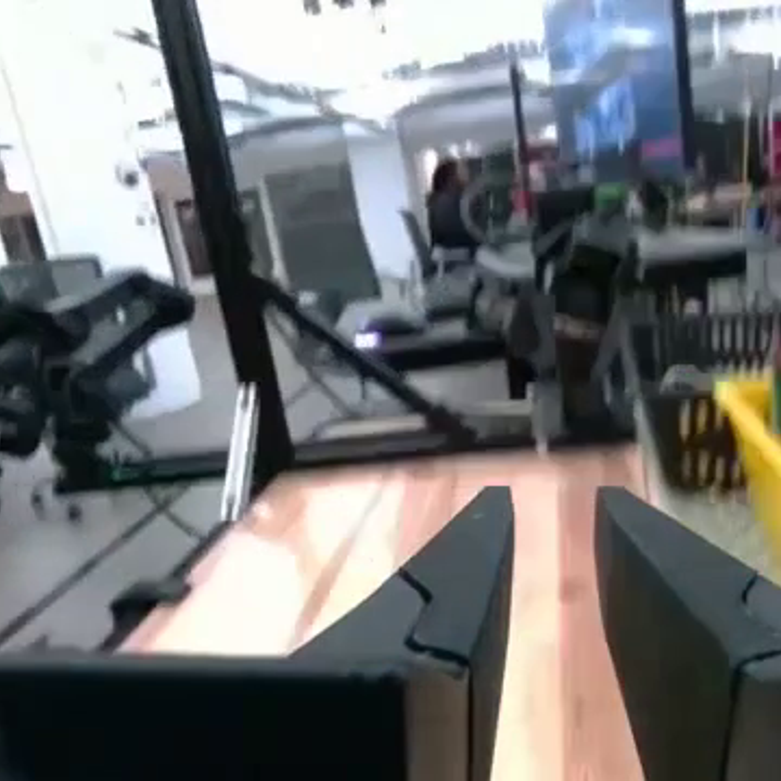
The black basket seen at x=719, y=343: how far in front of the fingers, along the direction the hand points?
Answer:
about 0.306 meters
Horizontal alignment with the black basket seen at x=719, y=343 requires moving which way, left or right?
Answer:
right
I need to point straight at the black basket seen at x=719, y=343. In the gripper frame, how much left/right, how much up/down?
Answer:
right 0.127 meters; down 0.064 meters
